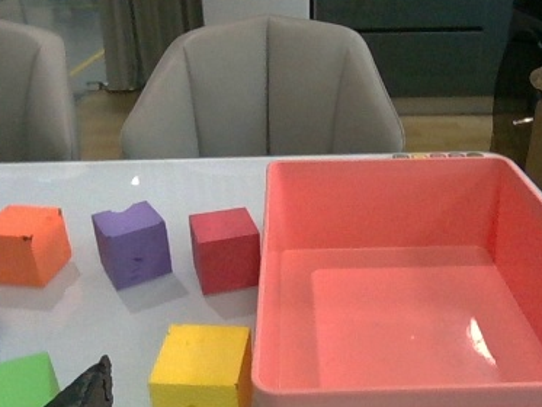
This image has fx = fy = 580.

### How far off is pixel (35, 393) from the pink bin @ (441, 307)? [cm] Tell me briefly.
Somewhere around 35.4 centimetres.

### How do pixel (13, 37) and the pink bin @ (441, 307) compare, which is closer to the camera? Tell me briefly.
the pink bin @ (441, 307)

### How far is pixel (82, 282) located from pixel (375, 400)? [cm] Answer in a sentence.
That's roughly 38.5 centimetres.

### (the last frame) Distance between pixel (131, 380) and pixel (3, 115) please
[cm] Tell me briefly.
Roughly 78.0 centimetres.

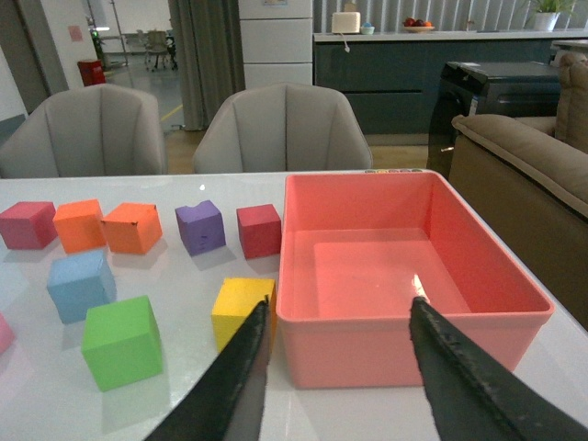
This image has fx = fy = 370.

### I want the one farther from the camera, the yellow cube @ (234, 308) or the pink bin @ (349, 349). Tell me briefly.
Probably the yellow cube.

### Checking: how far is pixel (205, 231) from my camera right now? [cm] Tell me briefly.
56.9 centimetres or so.

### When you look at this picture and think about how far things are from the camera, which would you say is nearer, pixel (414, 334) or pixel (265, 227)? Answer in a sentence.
Pixel (414, 334) sits closer.

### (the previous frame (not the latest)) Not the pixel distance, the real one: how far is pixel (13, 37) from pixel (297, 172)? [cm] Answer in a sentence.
I get 74.8 centimetres.

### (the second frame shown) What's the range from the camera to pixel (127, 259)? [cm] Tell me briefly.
Close to 57.9 centimetres.

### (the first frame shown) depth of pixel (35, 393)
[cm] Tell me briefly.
Looks like 36.3 centimetres.

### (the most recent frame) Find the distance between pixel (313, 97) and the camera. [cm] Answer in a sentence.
It's 103.1 centimetres away.

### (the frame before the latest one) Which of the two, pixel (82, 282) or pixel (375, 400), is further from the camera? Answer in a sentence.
Pixel (82, 282) sits farther back.

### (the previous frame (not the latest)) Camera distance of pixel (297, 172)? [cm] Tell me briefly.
Approximately 59.2 centimetres.

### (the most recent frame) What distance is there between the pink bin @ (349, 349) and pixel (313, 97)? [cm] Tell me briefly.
About 84.5 centimetres.

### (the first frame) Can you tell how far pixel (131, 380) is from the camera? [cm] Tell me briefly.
46.5 centimetres, roughly.

